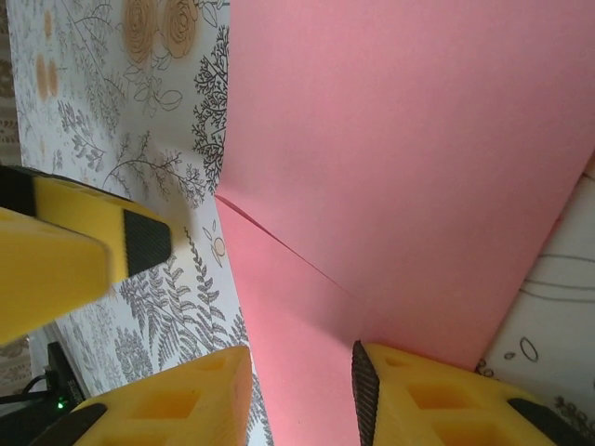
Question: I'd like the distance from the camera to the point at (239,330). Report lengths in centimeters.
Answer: about 14.1 centimeters

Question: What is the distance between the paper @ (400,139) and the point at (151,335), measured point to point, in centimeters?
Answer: about 18.7 centimeters

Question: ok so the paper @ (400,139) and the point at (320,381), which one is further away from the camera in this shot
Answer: the point at (320,381)

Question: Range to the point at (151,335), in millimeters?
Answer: about 209 millimeters

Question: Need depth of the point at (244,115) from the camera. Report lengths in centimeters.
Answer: about 12.0 centimeters

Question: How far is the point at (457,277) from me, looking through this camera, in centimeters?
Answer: about 7.6 centimeters

